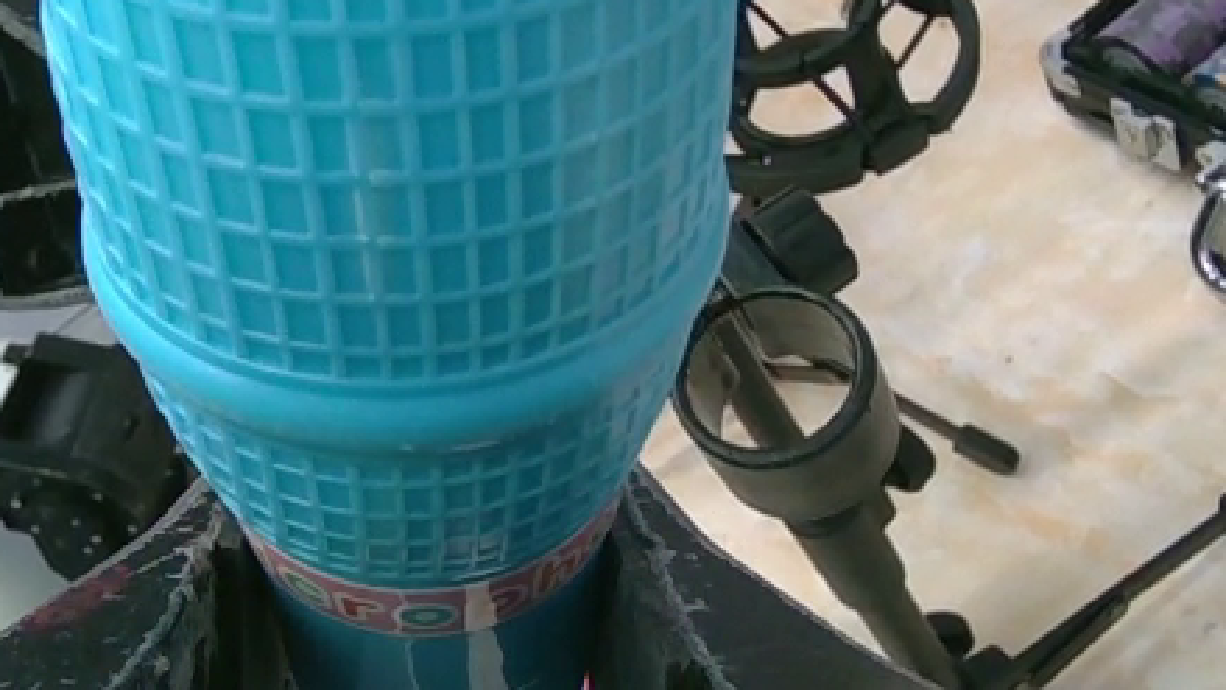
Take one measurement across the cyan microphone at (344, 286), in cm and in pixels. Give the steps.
Actual span ≈ 4.3 cm
Edges: (96, 292), (713, 279)
Span in pixels = √((713 - 96)² + (292 - 279)²) = 617 px
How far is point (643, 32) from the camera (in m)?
0.069
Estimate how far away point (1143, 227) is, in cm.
45.6
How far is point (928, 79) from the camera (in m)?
0.561
